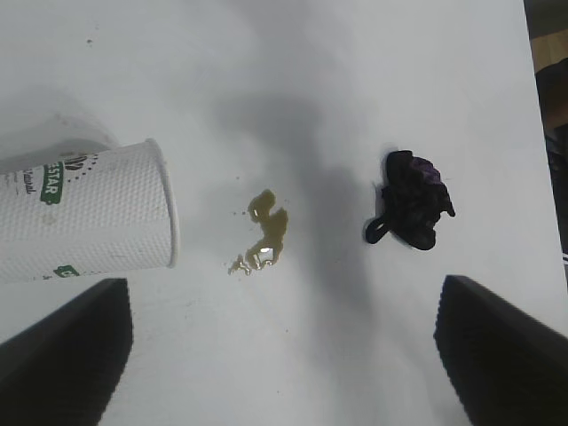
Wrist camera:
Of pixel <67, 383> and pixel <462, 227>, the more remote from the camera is pixel <462, 227>.
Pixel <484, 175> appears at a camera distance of 557mm.
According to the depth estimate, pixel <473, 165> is 546mm from the camera.
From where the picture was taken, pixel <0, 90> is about 320mm away.
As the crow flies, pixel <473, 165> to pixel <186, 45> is 353mm.
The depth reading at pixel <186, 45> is 400mm.
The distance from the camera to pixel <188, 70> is 400mm.
